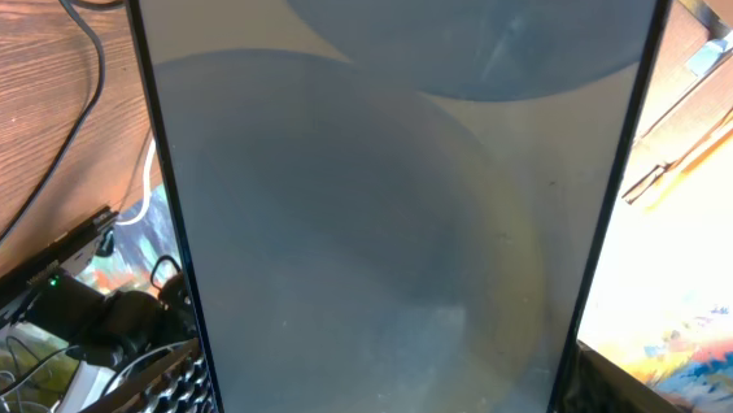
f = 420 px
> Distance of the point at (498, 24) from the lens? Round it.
It's 6 centimeters away.
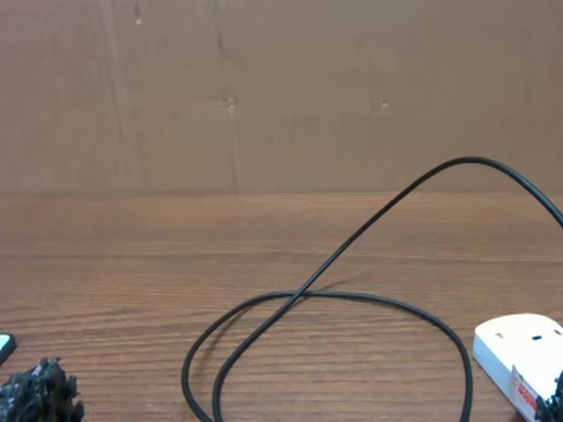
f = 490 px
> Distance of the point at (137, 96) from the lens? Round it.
It's 63 centimeters away.
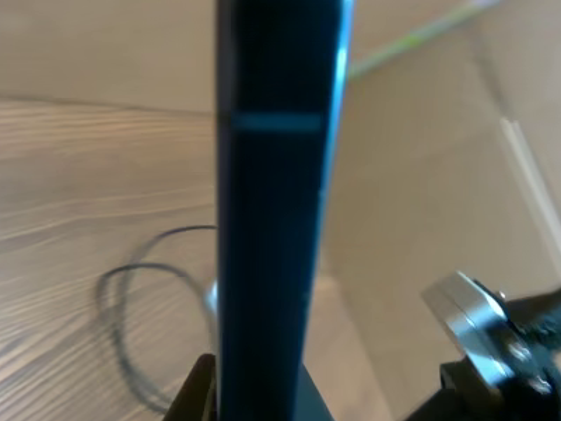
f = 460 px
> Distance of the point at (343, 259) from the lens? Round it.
It's 107 centimeters away.
